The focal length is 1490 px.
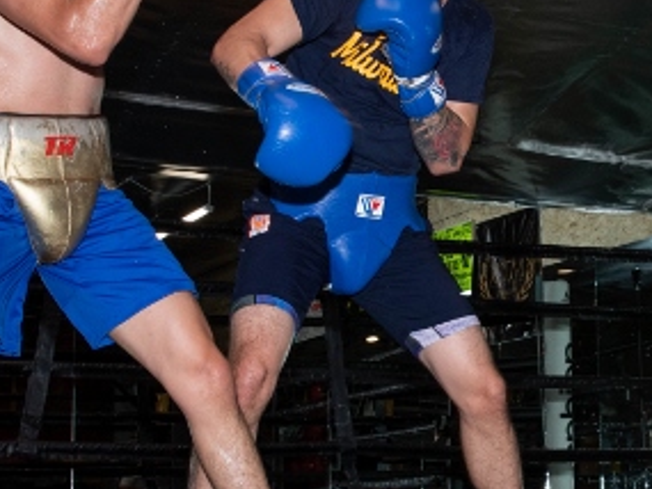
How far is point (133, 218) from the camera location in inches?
94.8

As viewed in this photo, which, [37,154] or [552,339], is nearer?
[37,154]

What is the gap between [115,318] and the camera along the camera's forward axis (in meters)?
2.34

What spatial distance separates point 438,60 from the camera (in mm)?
2870

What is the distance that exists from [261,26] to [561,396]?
16.2ft

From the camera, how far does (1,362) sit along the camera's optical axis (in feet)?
15.2

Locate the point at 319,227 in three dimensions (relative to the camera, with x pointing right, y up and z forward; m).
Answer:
(-0.01, 0.03, 2.89)

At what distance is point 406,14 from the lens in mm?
2699

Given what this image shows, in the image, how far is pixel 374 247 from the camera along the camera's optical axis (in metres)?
2.90

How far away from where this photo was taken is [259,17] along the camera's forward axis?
9.22 feet

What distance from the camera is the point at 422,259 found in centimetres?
295

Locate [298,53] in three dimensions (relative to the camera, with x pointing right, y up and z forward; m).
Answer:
(-0.06, 0.40, 3.06)

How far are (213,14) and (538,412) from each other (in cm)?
334

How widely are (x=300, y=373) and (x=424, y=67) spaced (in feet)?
7.64

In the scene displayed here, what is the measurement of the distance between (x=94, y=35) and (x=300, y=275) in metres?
0.87

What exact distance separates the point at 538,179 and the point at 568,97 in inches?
33.1

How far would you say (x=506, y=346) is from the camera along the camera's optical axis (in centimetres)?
786

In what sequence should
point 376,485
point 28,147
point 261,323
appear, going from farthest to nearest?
point 376,485
point 261,323
point 28,147

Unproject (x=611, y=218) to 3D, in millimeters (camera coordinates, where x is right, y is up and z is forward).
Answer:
(1513, 142, 7927)

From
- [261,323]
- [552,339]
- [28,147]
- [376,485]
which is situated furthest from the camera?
[552,339]

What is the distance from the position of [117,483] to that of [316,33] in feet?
19.0
